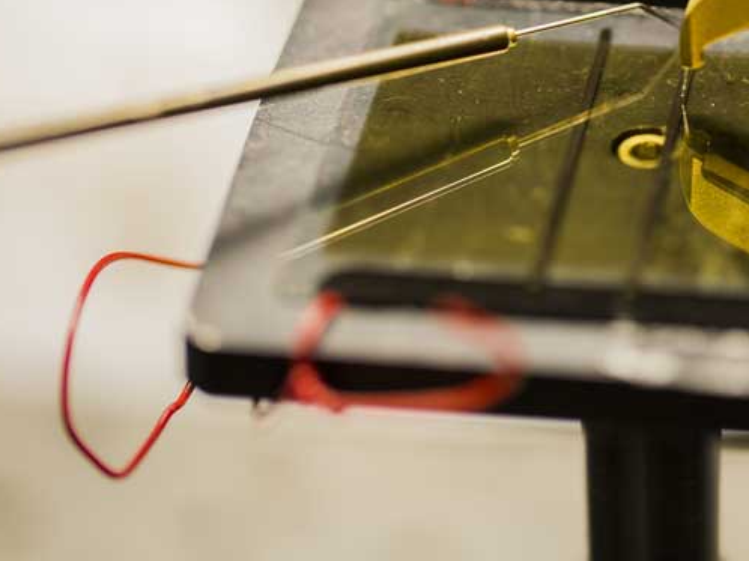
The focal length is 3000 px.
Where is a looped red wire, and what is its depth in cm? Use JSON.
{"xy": [420, 397], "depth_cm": 32.7}
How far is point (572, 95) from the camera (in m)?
0.37
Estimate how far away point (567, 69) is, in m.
0.37
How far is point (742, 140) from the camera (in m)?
0.36
